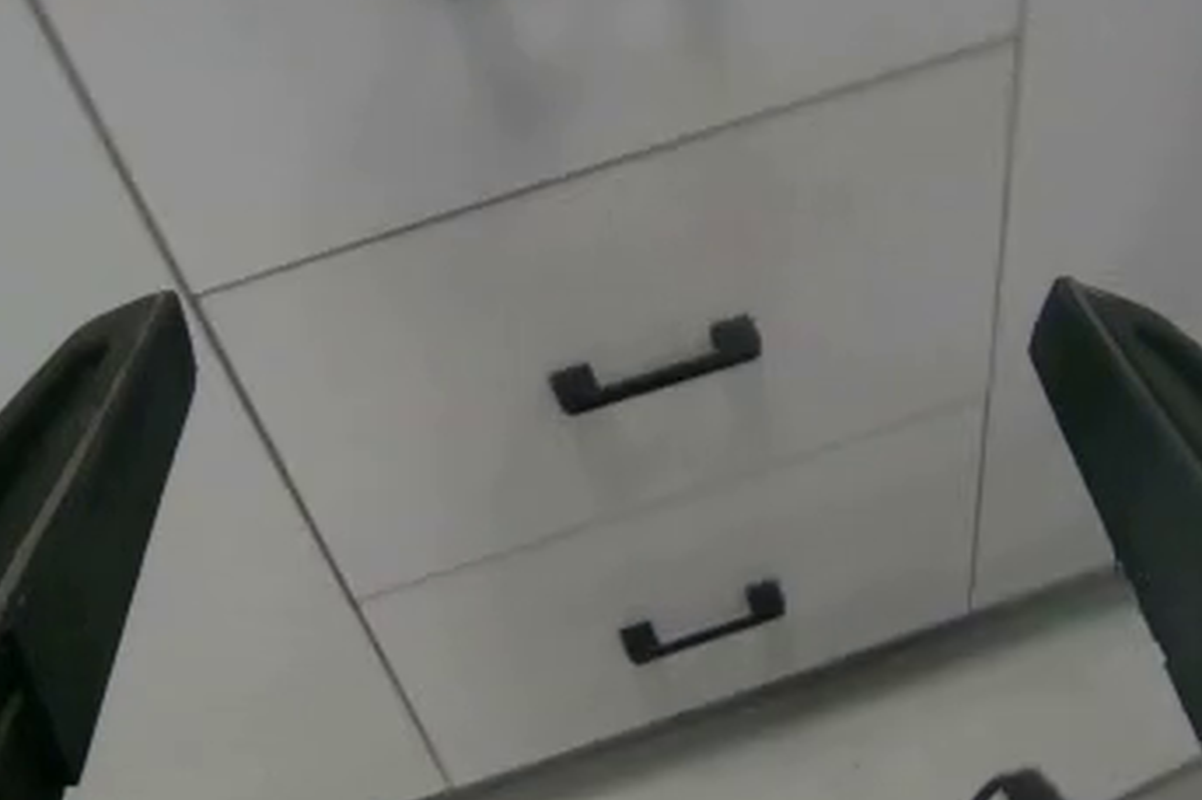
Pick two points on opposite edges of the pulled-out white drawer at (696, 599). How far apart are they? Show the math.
True size ≈ 36.7 cm
Edges: (407, 694), (968, 511)
Size in the image = √((968 - 407)² + (694 - 511)²) = 590 px
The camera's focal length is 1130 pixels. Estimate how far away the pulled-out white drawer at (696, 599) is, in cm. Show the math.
Depth = focal length × true size / size in the image = 1130 × 36.7 / 590 = 70.3 cm
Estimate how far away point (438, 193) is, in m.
0.457
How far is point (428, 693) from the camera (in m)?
0.668
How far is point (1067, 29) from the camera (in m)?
0.492
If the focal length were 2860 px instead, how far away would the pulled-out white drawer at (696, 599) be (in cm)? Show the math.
Depth = focal length × true size / size in the image = 2860 × 36.7 / 590 = 177.9 cm
